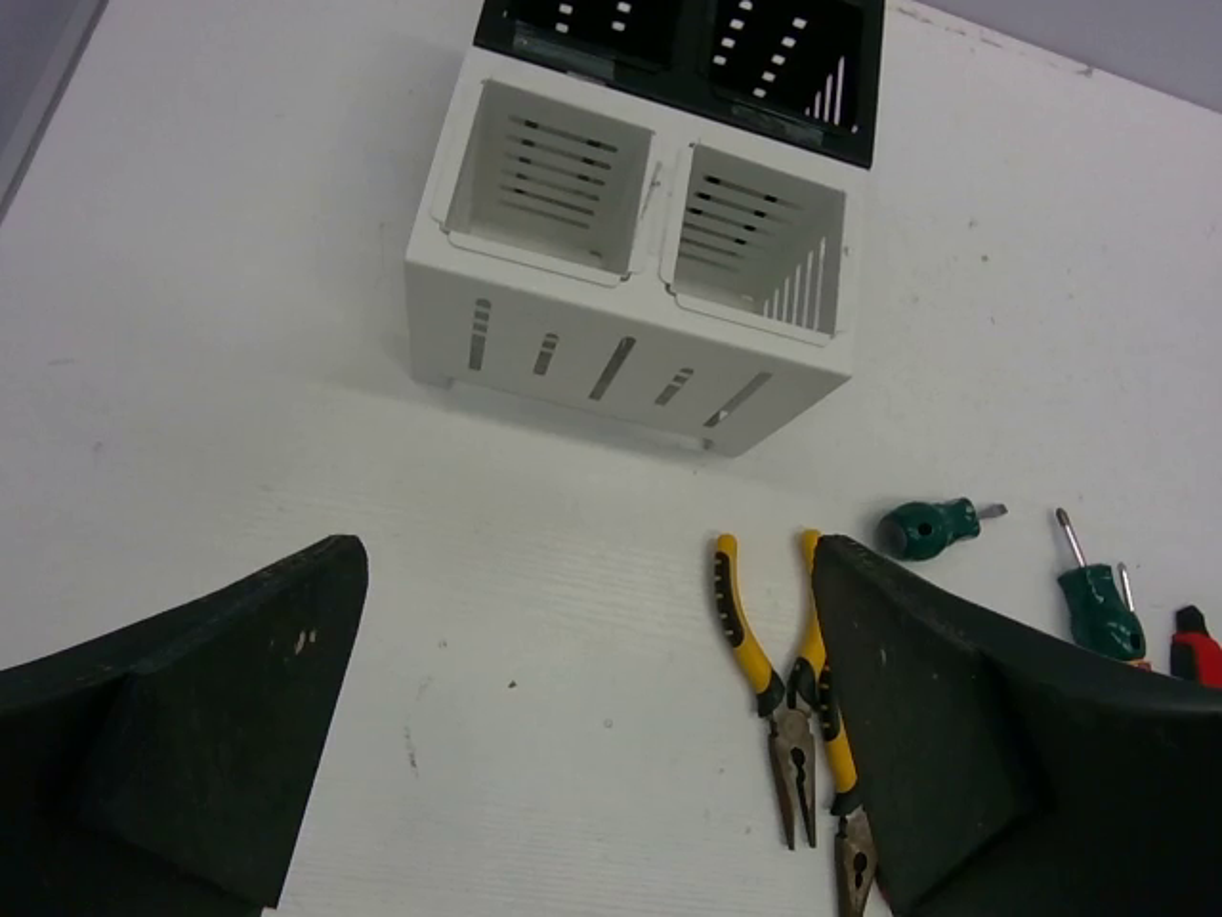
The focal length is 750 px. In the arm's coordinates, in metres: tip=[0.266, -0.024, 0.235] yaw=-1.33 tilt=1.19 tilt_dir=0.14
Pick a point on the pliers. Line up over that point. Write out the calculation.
Pliers: pixel (791, 705)
Spot straight below the gripper: (495, 635)
Offset right in the picture ≈ 0.154 m
Offset up in the picture ≈ -0.036 m
Picture right, in the arm's axes = (cos(yaw), sin(yaw)) = (cos(-1.33), sin(-1.33)) = (0.238, -0.971)
Picture up, in the arm's axes = (-sin(yaw), cos(yaw)) = (0.971, 0.238)
Move = offset right × picture right + offset up × picture up = 0.154 × (0.238, -0.971) + (-0.036) × (0.971, 0.238) = (0.002, -0.158) m
New position = tip + move = (0.266, -0.024) + (0.002, -0.158) = (0.268, -0.182) m
Length of the move = √(0.002² + (-0.158)²) = 0.158 m
Lined up before moving (within 0.02 m)? 0.158 ≥ 0.02, so no
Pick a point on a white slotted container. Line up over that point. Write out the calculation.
White slotted container: pixel (631, 258)
Spot straight below the gripper: (495, 635)
Offset right in the picture ≈ 0.038 m
Offset up in the picture ≈ 0.137 m
Picture right, in the arm's axes = (cos(yaw), sin(yaw)) = (cos(-1.33), sin(-1.33)) = (0.238, -0.971)
Picture up, in the arm's axes = (-sin(yaw), cos(yaw)) = (0.971, 0.238)
Move = offset right × picture right + offset up × picture up = 0.038 × (0.238, -0.971) + 0.137 × (0.971, 0.238) = (0.142, -0.004) m
New position = tip + move = (0.266, -0.024) + (0.142, -0.004) = (0.408, -0.028) m
Length of the move = √(0.142² + (-0.004)²) = 0.142 m
Lined up before moving (within 0.02 m)? 0.142 ≥ 0.02, so no
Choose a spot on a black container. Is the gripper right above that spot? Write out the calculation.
Black container: pixel (774, 67)
Spot straight below the gripper: (495, 635)
Offset right in the picture ≈ 0.133 m
Offset up in the picture ≈ 0.300 m
Picture right, in the arm's axes = (cos(yaw), sin(yaw)) = (cos(-1.33), sin(-1.33)) = (0.238, -0.971)
Picture up, in the arm's axes = (-sin(yaw), cos(yaw)) = (0.971, 0.238)
Move = offset right × picture right + offset up × picture up = 0.133 × (0.238, -0.971) + 0.300 × (0.971, 0.238) = (0.323, -0.058) m
New position = tip + move = (0.266, -0.024) + (0.323, -0.058) = (0.589, -0.082) m
Length of the move = √(0.323² + (-0.058)²) = 0.328 m
Lined up (within 0.02 m)? 0.328 ≥ 0.02, so no
